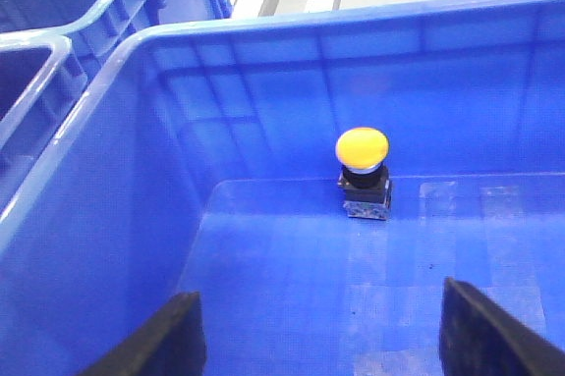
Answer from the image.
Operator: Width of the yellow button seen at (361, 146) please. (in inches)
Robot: It measures about 1.5 inches.
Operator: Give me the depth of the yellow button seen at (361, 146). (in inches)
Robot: 14.0 inches or so.
